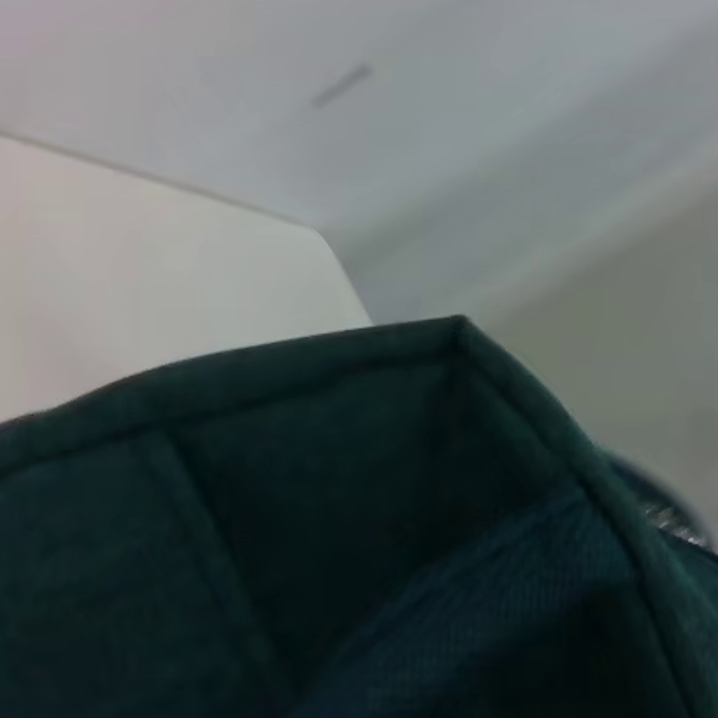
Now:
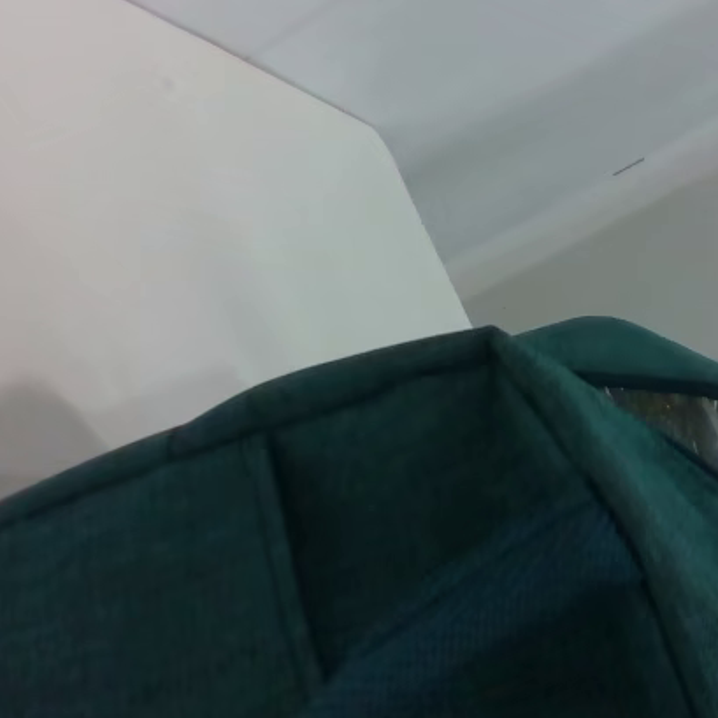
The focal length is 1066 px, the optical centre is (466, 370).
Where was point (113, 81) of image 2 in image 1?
[46, 226]
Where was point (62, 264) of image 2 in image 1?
[6, 403]
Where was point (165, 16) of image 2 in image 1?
[93, 155]
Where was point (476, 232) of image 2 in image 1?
[415, 296]
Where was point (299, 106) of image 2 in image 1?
[225, 214]
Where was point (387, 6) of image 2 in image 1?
[297, 123]
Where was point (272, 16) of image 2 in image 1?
[192, 144]
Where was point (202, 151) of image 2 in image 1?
[133, 275]
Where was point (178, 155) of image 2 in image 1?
[110, 283]
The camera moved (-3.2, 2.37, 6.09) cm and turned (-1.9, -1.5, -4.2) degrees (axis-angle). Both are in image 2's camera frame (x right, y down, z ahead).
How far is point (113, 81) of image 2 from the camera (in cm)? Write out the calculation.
Match in image 1: (46, 226)
Lens distortion: small
Without the rotation = (46, 226) rotated by (1.9, 1.5, 4.2) degrees = (89, 162)
Disparity in y = 162 − 81 = 81 px
Pixels from centre = 162 − 370 = -208 px
Depth = (focal length × move down − pixels from centre × move ahead) ÷ disparity = (1066 × 2.37 − (-208) × 6.09) ÷ 81 = (2526.42 − (-1266.72)) ÷ 81 = 3793.14 ÷ 81 = 46.8 cm
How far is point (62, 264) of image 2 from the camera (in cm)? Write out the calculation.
Match in image 1: (6, 403)
Lens distortion: small
Without the rotation = (6, 403) rotated by (1.9, 1.5, 4.2) degrees = (39, 335)
Disparity in y = 335 − 264 = 71 px
Pixels from centre = 335 − 370 = -35 px
Depth = (focal length × move down − pixels from centre × move ahead) ÷ disparity = (1066 × 2.37 − (-35) × 6.09) ÷ 71 = (2526.42 − (-213.15)) ÷ 71 = 2739.57 ÷ 71 = 38.6 cm
